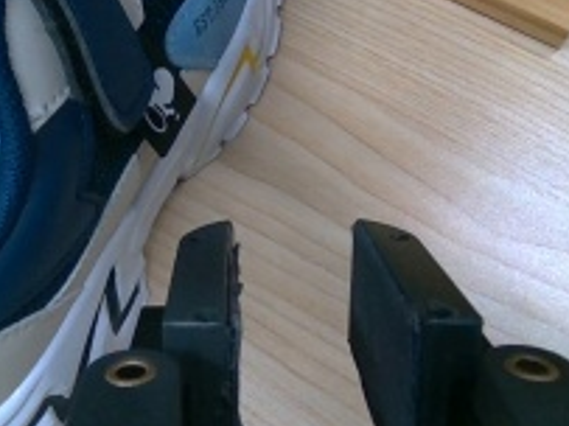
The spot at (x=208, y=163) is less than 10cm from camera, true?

Nope

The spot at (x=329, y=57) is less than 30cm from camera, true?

Yep

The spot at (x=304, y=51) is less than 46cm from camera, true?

Yep

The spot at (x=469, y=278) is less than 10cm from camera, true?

Nope

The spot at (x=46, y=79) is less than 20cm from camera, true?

Yep

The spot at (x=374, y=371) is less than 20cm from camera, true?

Yep

